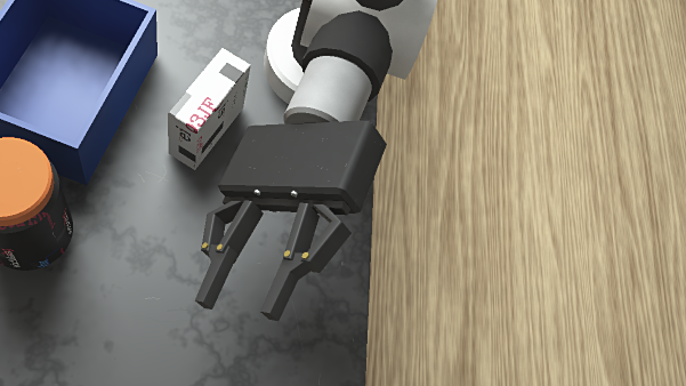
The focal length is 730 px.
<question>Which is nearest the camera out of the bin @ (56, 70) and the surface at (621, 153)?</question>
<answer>the bin @ (56, 70)</answer>
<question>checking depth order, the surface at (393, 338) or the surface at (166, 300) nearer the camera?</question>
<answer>the surface at (166, 300)</answer>
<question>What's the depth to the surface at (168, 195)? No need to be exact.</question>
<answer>65 cm</answer>
